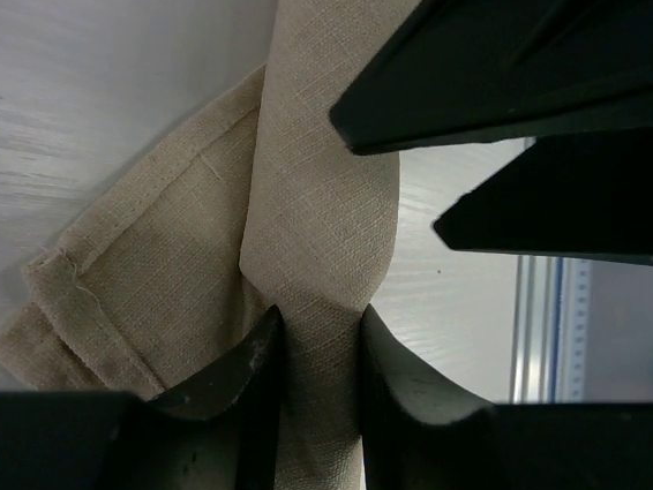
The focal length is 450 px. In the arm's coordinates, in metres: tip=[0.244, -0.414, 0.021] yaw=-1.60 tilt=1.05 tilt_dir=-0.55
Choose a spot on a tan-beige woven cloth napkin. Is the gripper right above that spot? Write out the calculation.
Tan-beige woven cloth napkin: pixel (250, 212)
Going straight down, the gripper lands at: (286, 309)
Gap right in the picture ≈ -0.022 m
Gap up in the picture ≈ 0.032 m
Picture right, in the arm's axes = (cos(yaw), sin(yaw)) = (cos(-1.60), sin(-1.60)) = (-0.029, -1.000)
Picture up, in the arm's axes = (-sin(yaw), cos(yaw)) = (1.000, -0.029)
Move = gap right * picture right + gap up * picture up = -0.022 * (-0.029, -1.000) + 0.032 * (1.000, -0.029) = (0.033, 0.021) m
New position = tip + move = (0.244, -0.414) + (0.033, 0.021) = (0.277, -0.393) m
Distance to move = sqrt(0.033^2 + 0.021^2) = 0.039 m
Lined up (within 0.02 m)? 0.039 >= 0.02, so no
